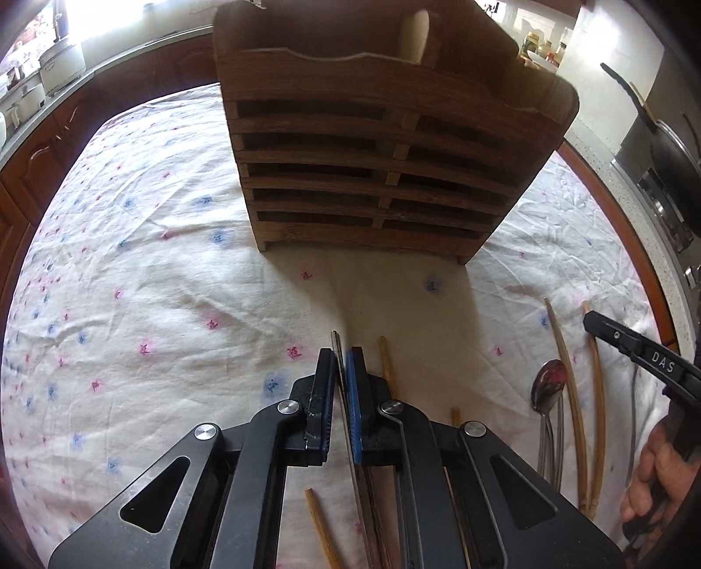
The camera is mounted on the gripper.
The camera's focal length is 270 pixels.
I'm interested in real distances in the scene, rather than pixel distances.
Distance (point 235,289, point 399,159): 111 millimetres
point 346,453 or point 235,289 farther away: point 235,289
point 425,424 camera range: 72 millimetres
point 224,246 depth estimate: 161 millimetres
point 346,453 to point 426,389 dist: 53 millimetres
